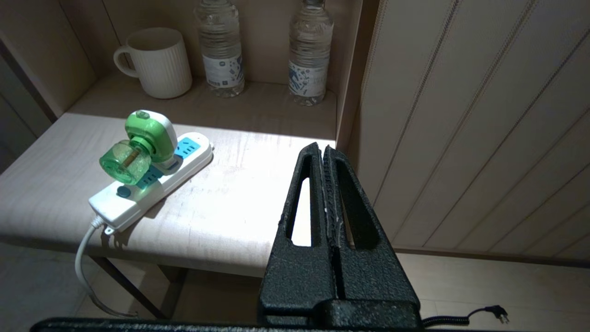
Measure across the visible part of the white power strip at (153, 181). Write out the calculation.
Real span ≈ 16.8 cm
Edge pixels: (102, 217), (210, 143)
Span in the image = √((210 − 102)² + (217 − 143)²) = 131 px
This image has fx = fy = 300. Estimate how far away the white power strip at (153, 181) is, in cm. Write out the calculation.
Depth = focal length × real span ÷ span in the image = 300 × 16.8 ÷ 131 = 38.5 cm
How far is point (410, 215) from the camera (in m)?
0.975
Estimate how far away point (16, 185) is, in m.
0.426
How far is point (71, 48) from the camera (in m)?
0.549
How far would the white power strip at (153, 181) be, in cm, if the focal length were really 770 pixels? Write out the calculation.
Depth = focal length × real span ÷ span in the image = 770 × 16.8 ÷ 131 = 98.7 cm
